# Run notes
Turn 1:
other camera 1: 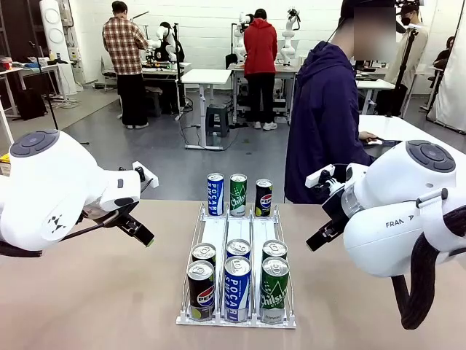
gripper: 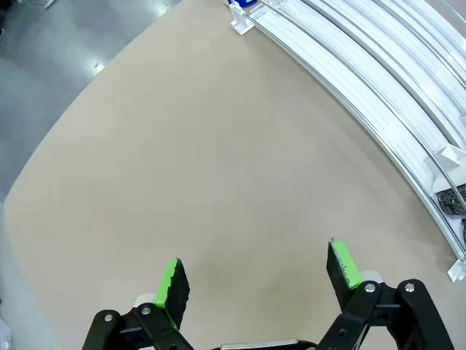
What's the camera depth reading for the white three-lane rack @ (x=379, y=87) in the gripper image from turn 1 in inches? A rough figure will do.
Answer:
Close to 9 inches.
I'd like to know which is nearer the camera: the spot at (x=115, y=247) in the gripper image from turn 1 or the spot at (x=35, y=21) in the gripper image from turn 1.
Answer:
Pretty sure it's the spot at (x=115, y=247) in the gripper image from turn 1.
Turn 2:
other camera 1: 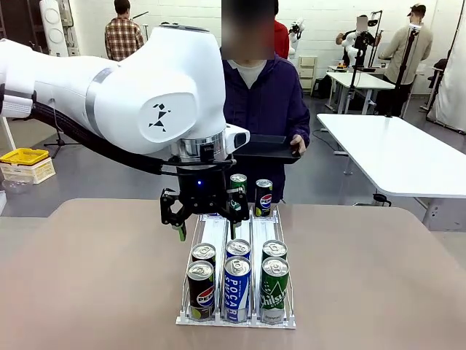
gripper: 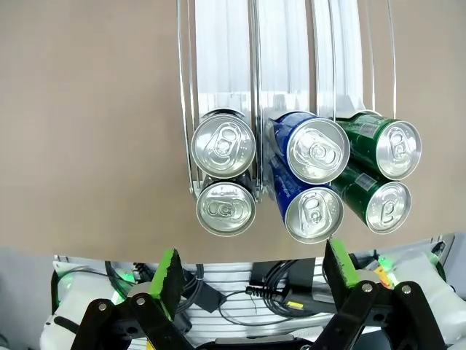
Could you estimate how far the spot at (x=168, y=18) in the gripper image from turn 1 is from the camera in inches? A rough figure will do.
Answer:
The depth is 12 inches.
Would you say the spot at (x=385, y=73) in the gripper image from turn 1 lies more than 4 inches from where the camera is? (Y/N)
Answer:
Y
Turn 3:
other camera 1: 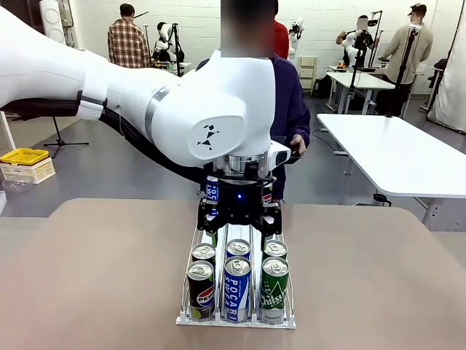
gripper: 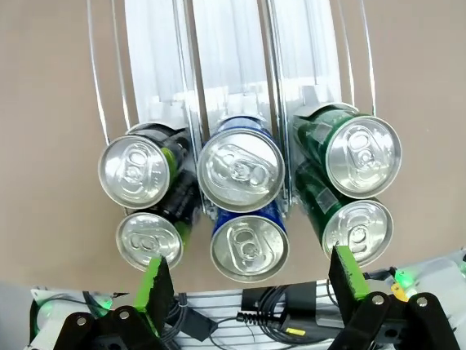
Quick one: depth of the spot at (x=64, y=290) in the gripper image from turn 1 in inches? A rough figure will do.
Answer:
Estimated at 11 inches.
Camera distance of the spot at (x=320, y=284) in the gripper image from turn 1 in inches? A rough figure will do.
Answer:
I'd estimate 9 inches.
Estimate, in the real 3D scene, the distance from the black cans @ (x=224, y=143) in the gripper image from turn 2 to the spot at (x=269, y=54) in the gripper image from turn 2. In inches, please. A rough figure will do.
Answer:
Just about 6 inches.
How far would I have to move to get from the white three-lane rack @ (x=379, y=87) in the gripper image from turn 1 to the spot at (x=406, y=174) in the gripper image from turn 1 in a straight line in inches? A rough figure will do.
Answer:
Approximately 4 inches.
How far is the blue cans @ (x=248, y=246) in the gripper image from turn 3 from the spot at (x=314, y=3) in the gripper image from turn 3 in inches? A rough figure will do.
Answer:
Around 10 inches.
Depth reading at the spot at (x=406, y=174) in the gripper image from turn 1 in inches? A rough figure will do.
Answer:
I'd say 8 inches.
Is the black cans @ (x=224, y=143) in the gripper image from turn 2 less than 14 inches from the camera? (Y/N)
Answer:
Y
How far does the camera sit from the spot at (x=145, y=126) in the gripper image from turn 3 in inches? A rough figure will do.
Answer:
I'd say 9 inches.
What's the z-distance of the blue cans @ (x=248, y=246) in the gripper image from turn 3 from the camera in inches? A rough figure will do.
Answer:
7 inches from the camera.
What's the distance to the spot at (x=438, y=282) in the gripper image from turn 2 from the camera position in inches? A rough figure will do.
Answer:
About 17 inches from the camera.
